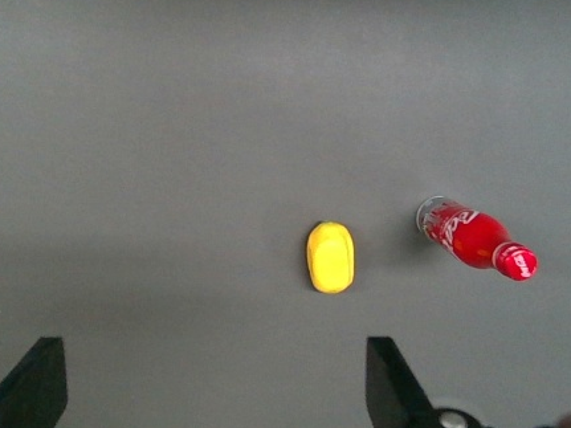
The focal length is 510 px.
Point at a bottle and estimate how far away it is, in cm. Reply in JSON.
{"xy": [469, 233], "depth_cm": 46.1}
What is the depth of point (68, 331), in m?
0.60
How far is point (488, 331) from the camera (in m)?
0.60
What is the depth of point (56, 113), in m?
0.57
